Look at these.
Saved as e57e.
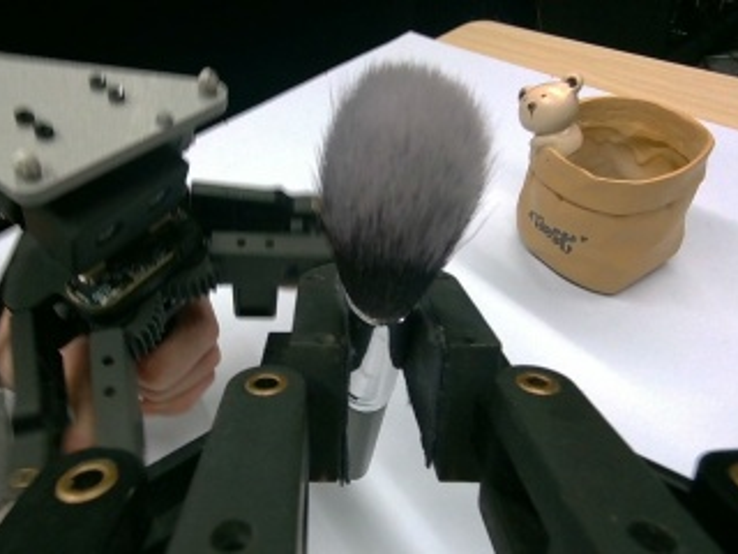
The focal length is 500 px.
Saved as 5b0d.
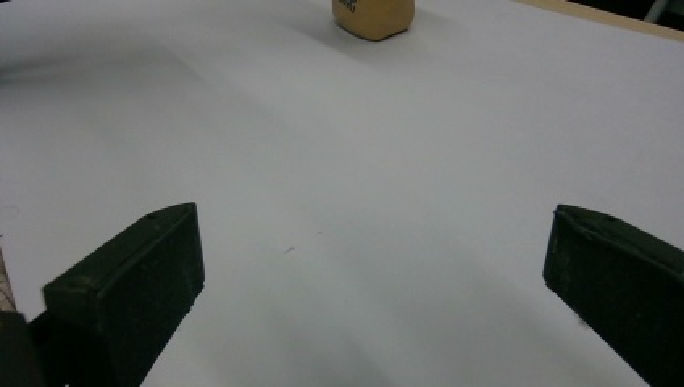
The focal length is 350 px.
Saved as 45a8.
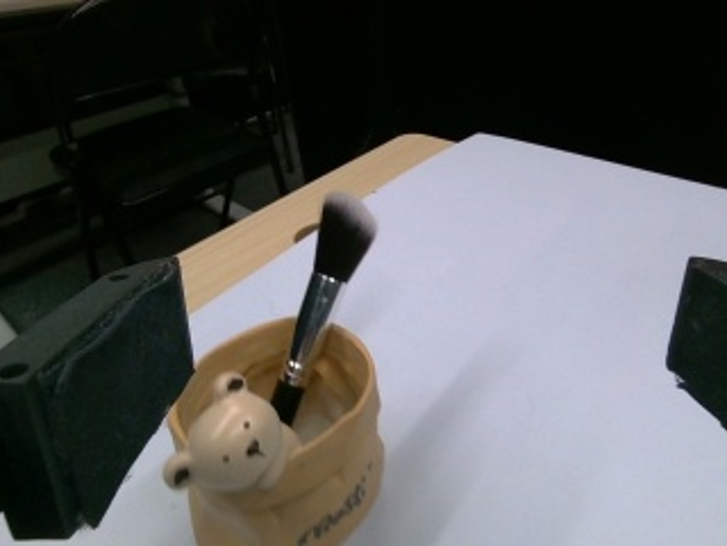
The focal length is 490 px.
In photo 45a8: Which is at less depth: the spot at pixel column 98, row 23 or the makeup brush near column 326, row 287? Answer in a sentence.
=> That's the makeup brush near column 326, row 287.
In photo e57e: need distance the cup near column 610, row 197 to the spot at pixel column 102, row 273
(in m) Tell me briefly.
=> Straight line: 0.212 meters.
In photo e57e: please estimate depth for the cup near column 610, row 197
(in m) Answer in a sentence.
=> The depth is 0.234 meters.
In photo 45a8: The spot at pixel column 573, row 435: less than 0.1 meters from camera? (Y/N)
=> N
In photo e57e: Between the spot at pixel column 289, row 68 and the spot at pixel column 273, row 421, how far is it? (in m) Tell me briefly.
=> Looks like 0.938 meters.
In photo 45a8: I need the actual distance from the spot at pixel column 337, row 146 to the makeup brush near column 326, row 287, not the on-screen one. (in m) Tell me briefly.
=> Approximately 1.234 meters.
